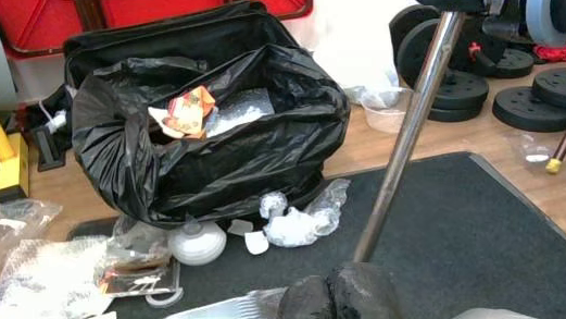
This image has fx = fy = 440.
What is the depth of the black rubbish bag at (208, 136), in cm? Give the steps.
Real span ≈ 49.3 cm
Edges: (76, 155), (348, 118)
Apparent span = sqrt((348 - 76)^2 + (155 - 118)^2) = 275 px
Distance from the camera = focal length * real span / apparent span = 440 * 49.3 / 275 = 78.9 cm
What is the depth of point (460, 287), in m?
0.763
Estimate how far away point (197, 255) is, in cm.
79.4
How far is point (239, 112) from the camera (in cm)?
96.3
